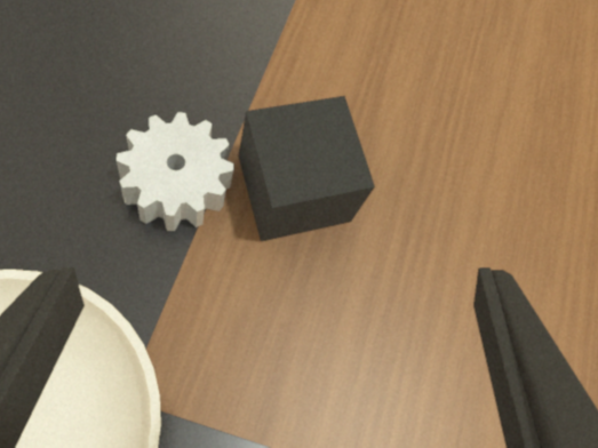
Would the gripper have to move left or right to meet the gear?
Looks like left.
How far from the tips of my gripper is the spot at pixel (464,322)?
Estimated at 20.5 cm.
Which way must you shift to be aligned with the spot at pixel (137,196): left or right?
left
